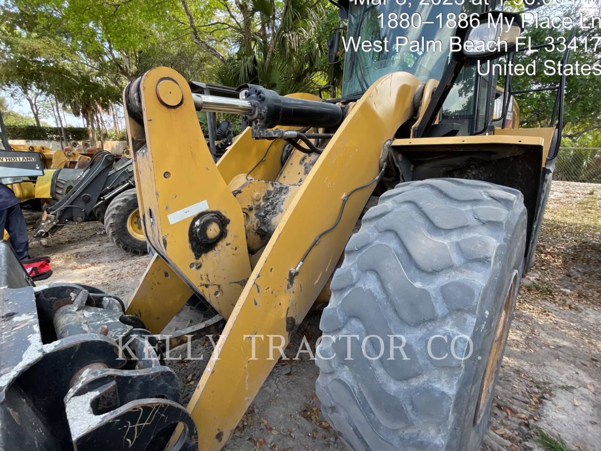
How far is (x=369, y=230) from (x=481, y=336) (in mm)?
537

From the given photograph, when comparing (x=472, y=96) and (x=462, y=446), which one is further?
(x=472, y=96)

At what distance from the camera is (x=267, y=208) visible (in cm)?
213

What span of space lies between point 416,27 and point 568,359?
283 centimetres

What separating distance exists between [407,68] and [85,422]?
9.45 feet

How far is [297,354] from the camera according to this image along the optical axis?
2.54 metres

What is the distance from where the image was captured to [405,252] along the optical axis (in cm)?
130

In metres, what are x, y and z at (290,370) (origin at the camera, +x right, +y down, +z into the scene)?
(-0.07, 1.04, 2.49)

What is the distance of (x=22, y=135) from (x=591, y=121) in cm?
3703

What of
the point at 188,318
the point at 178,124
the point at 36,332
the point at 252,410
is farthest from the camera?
the point at 188,318

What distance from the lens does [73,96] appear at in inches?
943

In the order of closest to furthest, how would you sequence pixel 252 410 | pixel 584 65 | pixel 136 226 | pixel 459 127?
pixel 252 410 → pixel 459 127 → pixel 136 226 → pixel 584 65

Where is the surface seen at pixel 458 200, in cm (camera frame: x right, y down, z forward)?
(64, -10, 142)

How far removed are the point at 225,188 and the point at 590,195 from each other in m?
11.4

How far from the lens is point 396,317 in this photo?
1225mm

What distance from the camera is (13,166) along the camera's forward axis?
5.73 metres

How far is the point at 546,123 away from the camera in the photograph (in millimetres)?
10986

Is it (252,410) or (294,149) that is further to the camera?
(294,149)

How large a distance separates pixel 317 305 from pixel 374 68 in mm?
2041

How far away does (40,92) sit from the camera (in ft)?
83.1

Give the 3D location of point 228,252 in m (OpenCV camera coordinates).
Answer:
(-0.38, 0.14, 1.79)

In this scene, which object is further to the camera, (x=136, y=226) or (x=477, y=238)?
(x=136, y=226)

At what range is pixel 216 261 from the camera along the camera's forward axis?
5.76ft
